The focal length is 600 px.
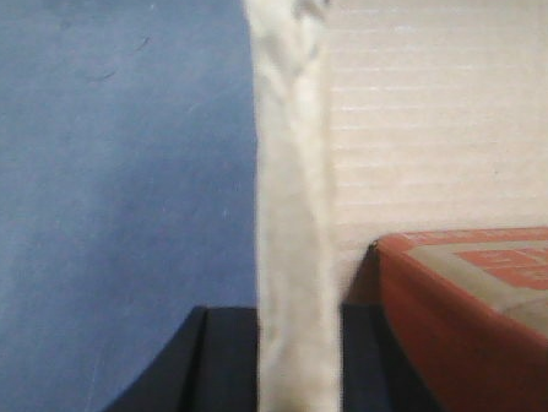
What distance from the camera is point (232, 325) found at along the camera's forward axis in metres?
0.102

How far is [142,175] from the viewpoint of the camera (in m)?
0.610

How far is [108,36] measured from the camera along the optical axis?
2.341ft

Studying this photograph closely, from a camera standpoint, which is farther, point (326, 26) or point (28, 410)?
point (28, 410)

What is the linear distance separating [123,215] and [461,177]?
1.283 feet

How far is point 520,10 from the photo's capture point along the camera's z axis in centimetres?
26.2

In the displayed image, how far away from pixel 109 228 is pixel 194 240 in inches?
3.18

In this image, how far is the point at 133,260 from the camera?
0.555 m

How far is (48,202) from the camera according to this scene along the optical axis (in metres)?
0.585

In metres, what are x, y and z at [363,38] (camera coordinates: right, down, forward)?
(0.038, -0.071, 0.253)

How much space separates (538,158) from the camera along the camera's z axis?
26.9 cm

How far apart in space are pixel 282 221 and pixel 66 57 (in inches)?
27.05

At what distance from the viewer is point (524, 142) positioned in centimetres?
26.6

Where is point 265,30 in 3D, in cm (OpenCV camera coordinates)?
(-0.1, -2.1, 7.2)

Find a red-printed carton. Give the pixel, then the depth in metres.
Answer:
(511,324), 0.145 metres

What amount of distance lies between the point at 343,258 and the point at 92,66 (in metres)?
0.526

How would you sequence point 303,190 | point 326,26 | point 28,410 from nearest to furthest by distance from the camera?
1. point 303,190
2. point 326,26
3. point 28,410

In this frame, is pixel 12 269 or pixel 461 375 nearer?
pixel 461 375
